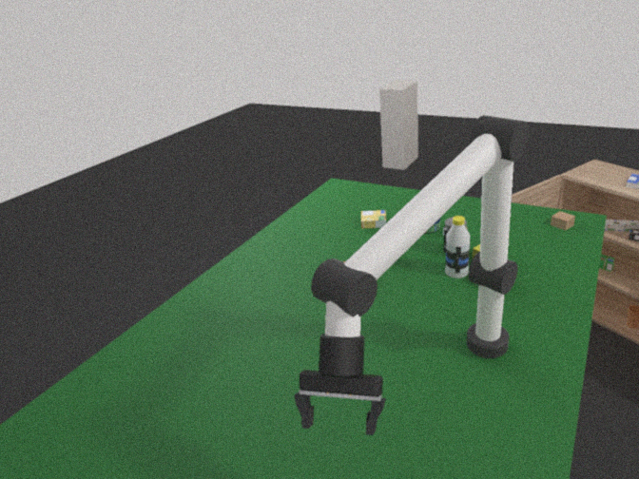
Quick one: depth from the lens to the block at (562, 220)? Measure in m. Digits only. 1.44
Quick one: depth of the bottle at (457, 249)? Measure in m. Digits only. 1.24
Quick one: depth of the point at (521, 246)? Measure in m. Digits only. 1.38
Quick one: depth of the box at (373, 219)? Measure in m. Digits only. 1.58
